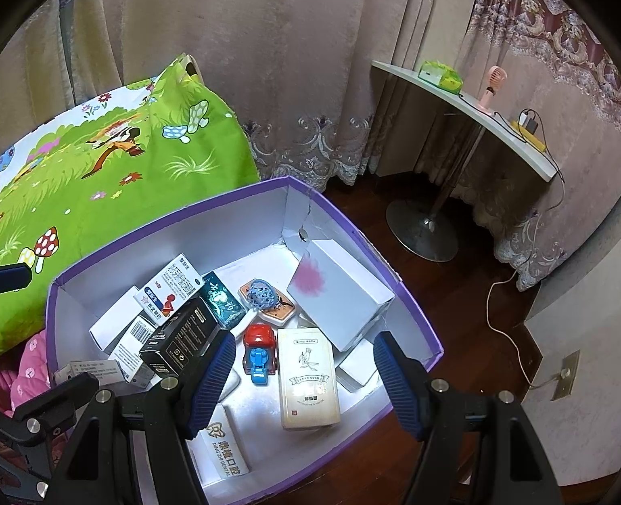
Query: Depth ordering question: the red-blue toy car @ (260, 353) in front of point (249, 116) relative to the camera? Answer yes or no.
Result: yes
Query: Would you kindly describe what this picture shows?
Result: A robot or hand-held gripper is positioned over an open container of small boxes and other items, with patterned curtains, a bright green cartoon fabric and a small white table in the background.
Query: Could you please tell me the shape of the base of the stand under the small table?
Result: The base of the stand is round, like a flat disc.
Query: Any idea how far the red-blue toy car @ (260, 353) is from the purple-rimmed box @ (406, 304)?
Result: Just about 14.8 centimetres.
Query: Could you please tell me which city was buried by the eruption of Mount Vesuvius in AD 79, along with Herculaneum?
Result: The city of Pompeii was buried by that eruption.
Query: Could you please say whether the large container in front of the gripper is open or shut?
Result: Open at the top
